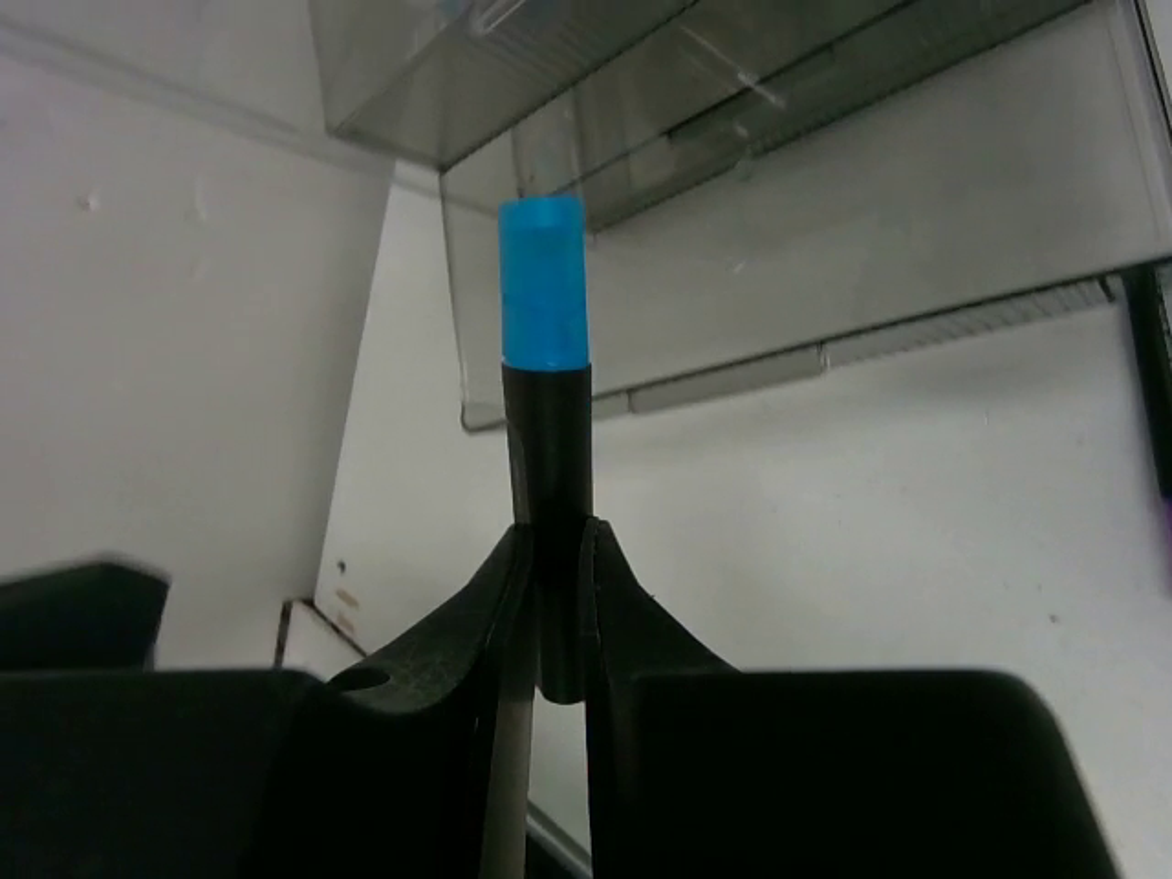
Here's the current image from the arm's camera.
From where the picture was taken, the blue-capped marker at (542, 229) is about 13 centimeters away.
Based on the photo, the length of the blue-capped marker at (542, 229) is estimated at 10 centimeters.
